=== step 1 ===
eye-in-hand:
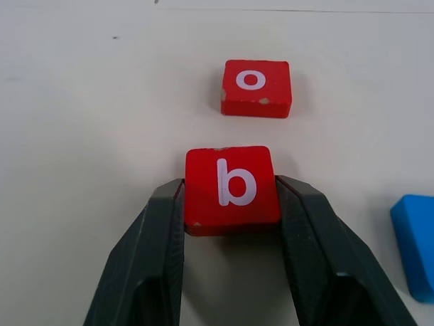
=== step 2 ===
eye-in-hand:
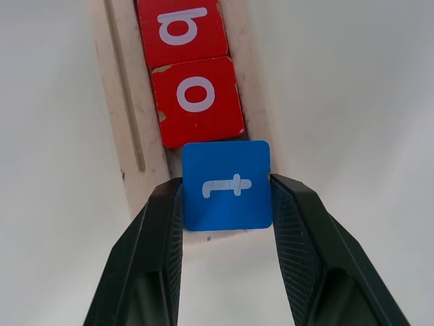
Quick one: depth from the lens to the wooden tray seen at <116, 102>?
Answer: The camera sees the wooden tray seen at <116, 102> at a depth of 11.7 cm.
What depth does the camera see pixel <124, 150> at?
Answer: Pixel <124, 150> appears at a camera distance of 11.6 cm.
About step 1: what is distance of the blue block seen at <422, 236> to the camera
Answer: From where the picture was taken, the blue block seen at <422, 236> is about 8.9 cm away.
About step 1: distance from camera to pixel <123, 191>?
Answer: The camera's distance to pixel <123, 191> comes out to 11.7 cm.
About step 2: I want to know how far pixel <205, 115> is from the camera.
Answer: The estimated depth of pixel <205, 115> from the camera is 11.1 cm.
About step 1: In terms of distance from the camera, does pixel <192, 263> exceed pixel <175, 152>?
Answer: no
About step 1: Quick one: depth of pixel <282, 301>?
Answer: Looking through the camera, pixel <282, 301> is about 9.1 cm away.
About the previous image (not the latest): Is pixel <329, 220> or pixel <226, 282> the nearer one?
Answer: Of pixel <329, 220> and pixel <226, 282>, nearest the camera position is pixel <329, 220>.
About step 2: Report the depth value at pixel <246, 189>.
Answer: The camera is separated from pixel <246, 189> by 9.4 cm.
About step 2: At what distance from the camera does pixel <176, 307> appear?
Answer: In camera coordinates, pixel <176, 307> has a depth of 7.3 cm.
